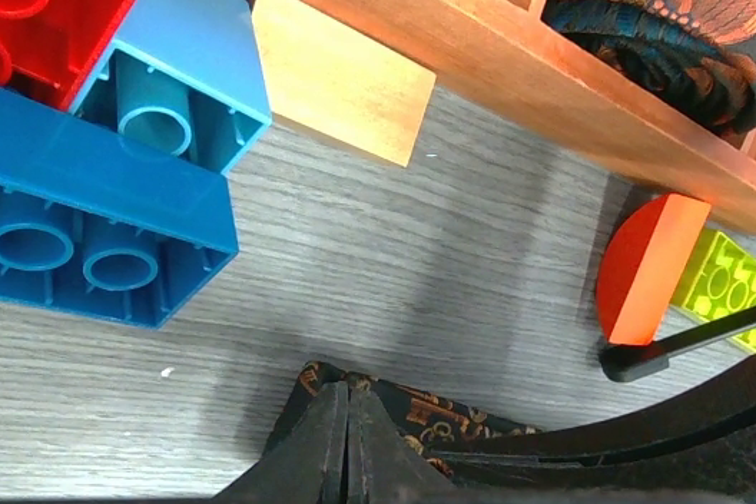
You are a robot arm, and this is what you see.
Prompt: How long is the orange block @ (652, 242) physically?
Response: 0.053 metres

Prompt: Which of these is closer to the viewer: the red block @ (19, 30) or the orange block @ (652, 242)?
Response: the red block

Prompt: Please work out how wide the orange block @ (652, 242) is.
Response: 0.028 metres

